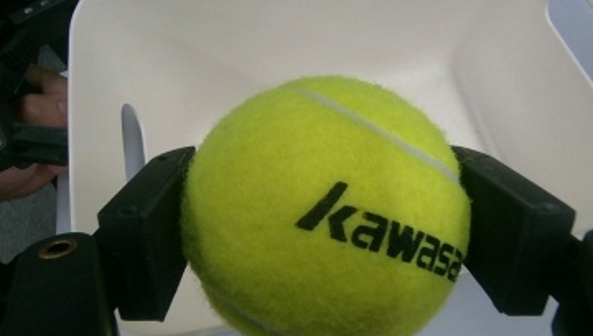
[request] Is pixel (x=119, y=9) less than 10 cm out from the lens? Answer in JSON.
[reply] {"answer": false}
[request] How far off is the yellow tennis ball at (x=326, y=216) from whoever took this picture? Report lengths in centimetres. Round it. Answer in JSON.
[reply] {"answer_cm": 7}
[request] What is the depth value of pixel (x=149, y=4)? Report lengths in centimetres. Round it. Answer in JSON.
[reply] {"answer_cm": 20}
[request] Can you tell how far the white plastic bin at (x=233, y=46) is from the camera? Report lengths in centimetres. Round it. Answer in JSON.
[reply] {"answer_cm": 25}
[request] Is pixel (x=48, y=78) farther from the camera than pixel (x=554, y=252)? Answer in JSON.
[reply] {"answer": true}
[request] Guess how far pixel (x=12, y=40) is from the lens. Report lengths in centimetres. Round it. Answer in JSON.
[reply] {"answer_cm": 21}
[request] Which one is closer up, pixel (x=94, y=149) or pixel (x=206, y=331)? Answer in JSON.
[reply] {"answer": "pixel (x=206, y=331)"}
